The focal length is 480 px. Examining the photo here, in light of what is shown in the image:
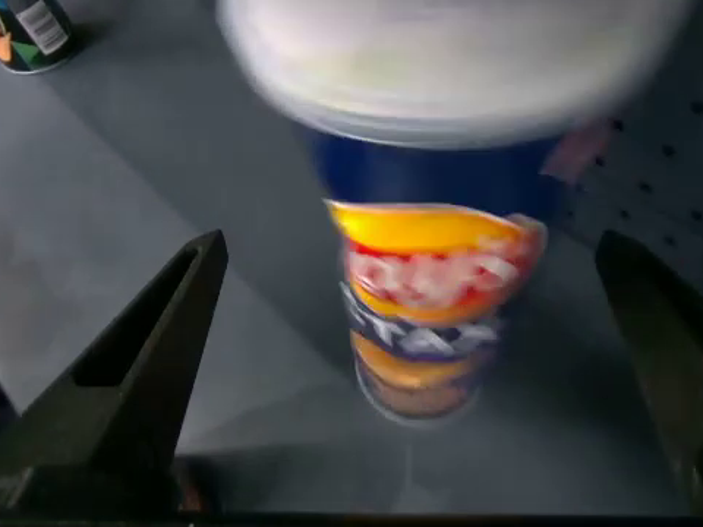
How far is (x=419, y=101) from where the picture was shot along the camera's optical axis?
6.1 centimetres

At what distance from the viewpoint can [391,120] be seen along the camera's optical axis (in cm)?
6.2

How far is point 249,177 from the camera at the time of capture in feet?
1.06

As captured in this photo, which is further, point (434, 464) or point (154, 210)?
point (154, 210)

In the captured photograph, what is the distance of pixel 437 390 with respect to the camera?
6.89 inches

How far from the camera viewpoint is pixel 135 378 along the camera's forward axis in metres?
0.08

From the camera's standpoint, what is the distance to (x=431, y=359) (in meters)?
0.14

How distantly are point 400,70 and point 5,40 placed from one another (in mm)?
434

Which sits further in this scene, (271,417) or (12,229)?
(12,229)

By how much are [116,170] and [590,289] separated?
0.32m

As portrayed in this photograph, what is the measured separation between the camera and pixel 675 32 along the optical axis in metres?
0.17

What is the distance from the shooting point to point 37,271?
0.993 ft

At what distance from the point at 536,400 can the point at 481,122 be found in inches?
8.16

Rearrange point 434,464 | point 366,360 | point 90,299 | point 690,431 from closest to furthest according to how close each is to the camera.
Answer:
point 690,431 < point 366,360 < point 434,464 < point 90,299

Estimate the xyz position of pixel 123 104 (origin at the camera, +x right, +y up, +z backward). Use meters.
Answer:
(-0.174, 0.121, -0.373)

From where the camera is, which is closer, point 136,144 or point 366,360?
point 366,360

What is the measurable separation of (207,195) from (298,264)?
0.08 meters

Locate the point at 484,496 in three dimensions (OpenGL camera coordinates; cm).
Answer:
(6.0, -10.6, -21.5)

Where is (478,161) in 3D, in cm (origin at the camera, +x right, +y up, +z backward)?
(1.8, 1.4, -6.8)

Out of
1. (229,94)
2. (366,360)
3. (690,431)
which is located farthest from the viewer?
(229,94)

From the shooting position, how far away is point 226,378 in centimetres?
25.6

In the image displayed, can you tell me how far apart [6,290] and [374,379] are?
24.1cm

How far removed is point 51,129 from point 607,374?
40.6cm
